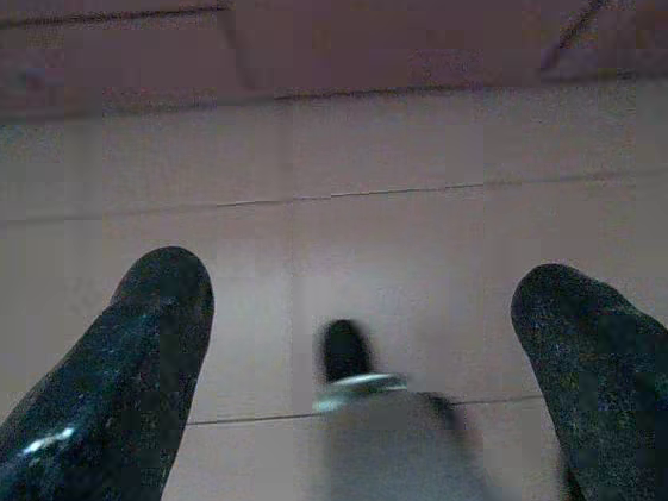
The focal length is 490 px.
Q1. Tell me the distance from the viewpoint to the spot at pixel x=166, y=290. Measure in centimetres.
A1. about 8.1 cm

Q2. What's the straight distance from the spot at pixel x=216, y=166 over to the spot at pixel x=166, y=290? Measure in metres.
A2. about 0.615 m

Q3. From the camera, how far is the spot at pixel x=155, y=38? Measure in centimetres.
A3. about 52.2 cm

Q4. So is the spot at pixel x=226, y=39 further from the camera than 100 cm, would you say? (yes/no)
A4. no

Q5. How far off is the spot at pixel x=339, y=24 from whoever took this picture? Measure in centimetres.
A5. about 51.6 cm

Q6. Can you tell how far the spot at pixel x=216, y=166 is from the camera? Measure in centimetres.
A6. about 66.8 cm

